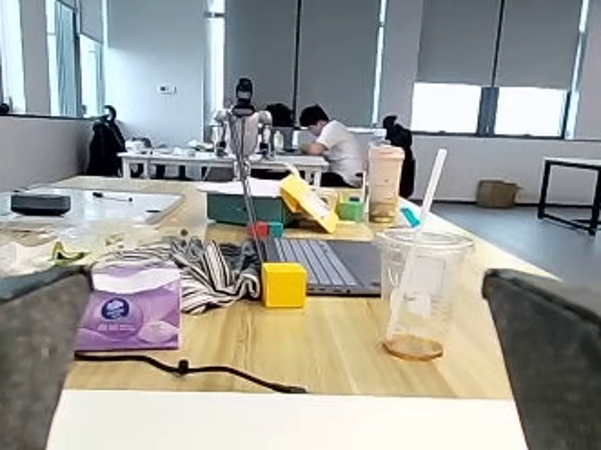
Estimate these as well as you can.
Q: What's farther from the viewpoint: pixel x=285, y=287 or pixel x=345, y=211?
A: pixel x=345, y=211
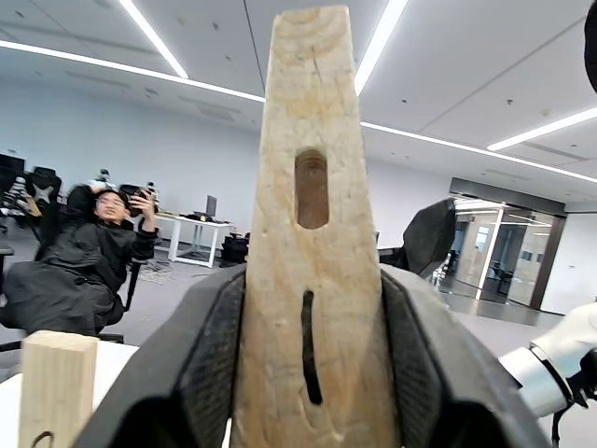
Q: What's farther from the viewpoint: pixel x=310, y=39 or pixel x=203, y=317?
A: pixel x=310, y=39
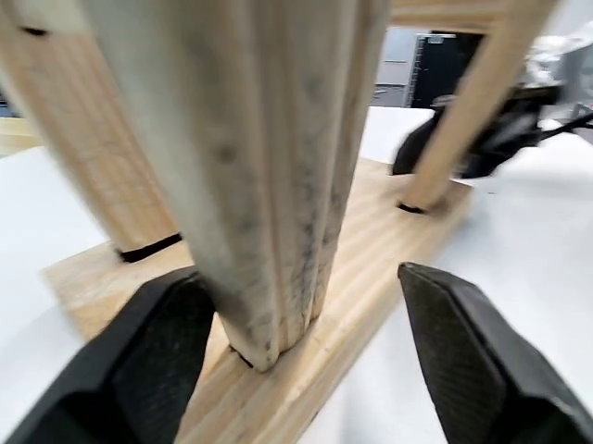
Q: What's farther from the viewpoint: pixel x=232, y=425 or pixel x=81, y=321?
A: pixel x=81, y=321
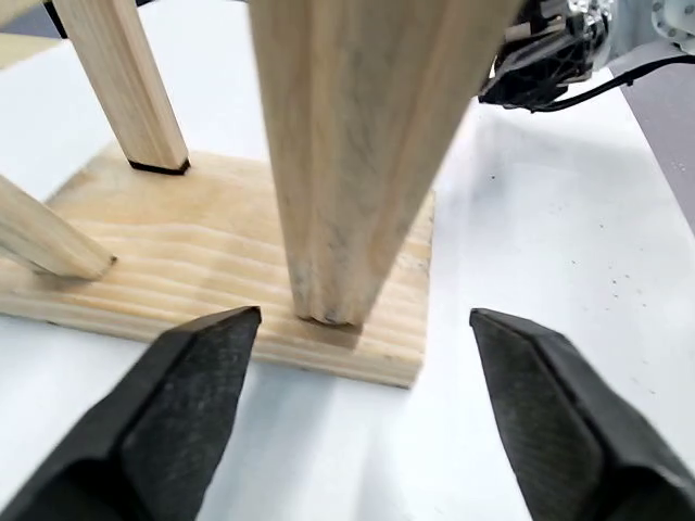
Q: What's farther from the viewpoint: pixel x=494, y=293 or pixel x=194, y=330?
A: pixel x=494, y=293
